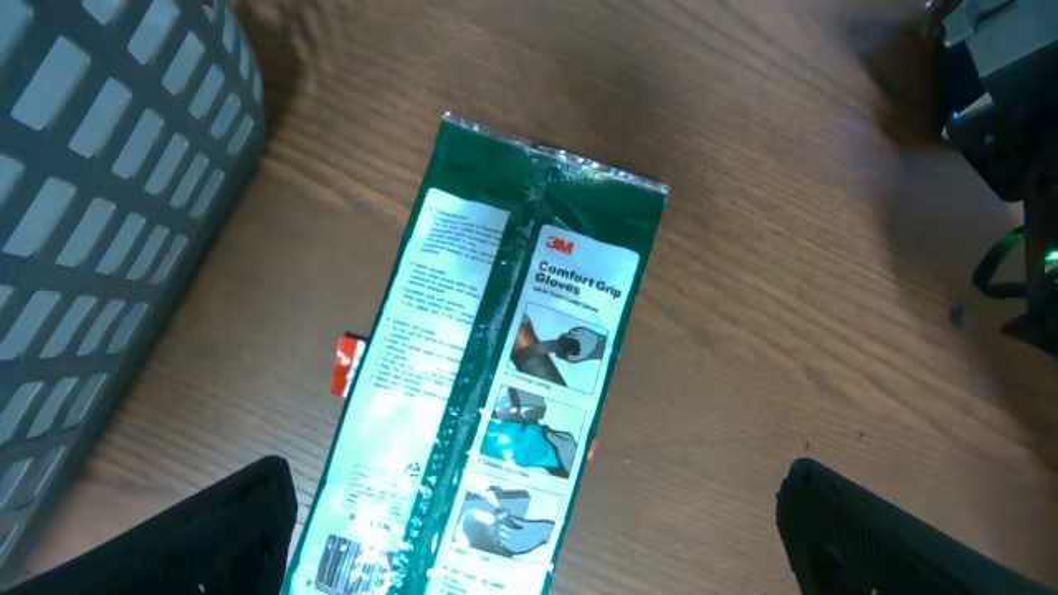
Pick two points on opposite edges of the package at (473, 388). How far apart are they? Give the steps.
Physical span ≈ 13.3 cm
Edge pixels: (365, 352), (594, 429)
Span in the image = sqrt((594 - 365)^2 + (429 - 352)^2) = 242 px
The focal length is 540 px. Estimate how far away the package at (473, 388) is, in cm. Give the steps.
Depth = focal length * physical span / span in the image = 540 * 13.3 / 242 = 29.7 cm
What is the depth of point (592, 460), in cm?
31.9
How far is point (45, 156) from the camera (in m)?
0.168
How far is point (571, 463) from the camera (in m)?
0.293
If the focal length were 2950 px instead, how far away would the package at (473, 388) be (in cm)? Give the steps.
Depth = focal length * physical span / span in the image = 2950 * 13.3 / 242 = 162.1 cm
